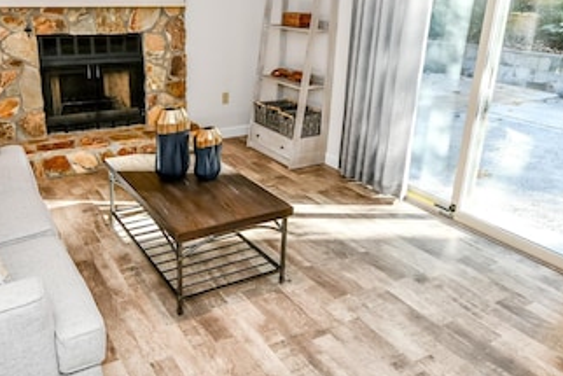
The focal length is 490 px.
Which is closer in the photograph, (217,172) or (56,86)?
(217,172)

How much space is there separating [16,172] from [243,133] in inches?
105

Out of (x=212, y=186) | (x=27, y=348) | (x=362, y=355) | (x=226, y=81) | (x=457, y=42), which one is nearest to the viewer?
(x=27, y=348)

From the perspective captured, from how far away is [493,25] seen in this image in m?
2.97

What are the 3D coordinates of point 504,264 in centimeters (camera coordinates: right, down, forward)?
(125, 42, 299)

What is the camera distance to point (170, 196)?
2491mm

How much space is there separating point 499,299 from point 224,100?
10.2 feet

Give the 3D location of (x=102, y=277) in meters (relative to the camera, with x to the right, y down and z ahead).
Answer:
(-0.97, 0.47, 2.61)

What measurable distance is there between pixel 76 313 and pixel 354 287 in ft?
4.93

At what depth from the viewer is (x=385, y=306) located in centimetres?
254

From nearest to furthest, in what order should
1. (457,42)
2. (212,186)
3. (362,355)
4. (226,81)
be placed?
(362,355), (212,186), (457,42), (226,81)

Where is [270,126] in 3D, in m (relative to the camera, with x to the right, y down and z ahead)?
(-0.12, -0.57, 4.45)

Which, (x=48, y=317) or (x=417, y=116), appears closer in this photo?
(x=48, y=317)

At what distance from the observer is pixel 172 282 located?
2599mm

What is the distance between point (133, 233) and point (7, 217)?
0.92 meters

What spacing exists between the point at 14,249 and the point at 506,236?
2.76 meters

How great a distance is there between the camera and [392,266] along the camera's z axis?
9.48 ft

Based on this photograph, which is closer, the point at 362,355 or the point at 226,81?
the point at 362,355

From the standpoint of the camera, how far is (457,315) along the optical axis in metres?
2.52

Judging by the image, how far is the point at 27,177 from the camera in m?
2.64

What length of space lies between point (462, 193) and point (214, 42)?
2.58 m

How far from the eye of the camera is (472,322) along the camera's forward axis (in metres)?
2.48

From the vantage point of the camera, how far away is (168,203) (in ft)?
7.93
